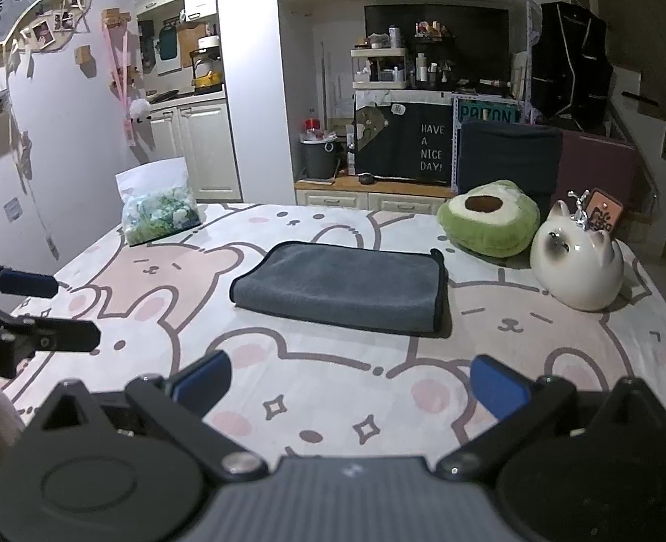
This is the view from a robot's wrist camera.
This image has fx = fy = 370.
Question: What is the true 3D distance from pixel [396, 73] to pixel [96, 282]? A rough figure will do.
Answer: 7 ft

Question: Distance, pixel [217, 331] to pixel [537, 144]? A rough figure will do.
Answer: 4 ft

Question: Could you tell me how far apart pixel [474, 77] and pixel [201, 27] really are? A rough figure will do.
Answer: 7 ft

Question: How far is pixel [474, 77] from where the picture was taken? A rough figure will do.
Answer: 7 ft

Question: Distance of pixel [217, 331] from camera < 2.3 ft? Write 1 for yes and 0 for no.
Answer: 1

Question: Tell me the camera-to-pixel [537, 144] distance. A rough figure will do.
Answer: 4 ft

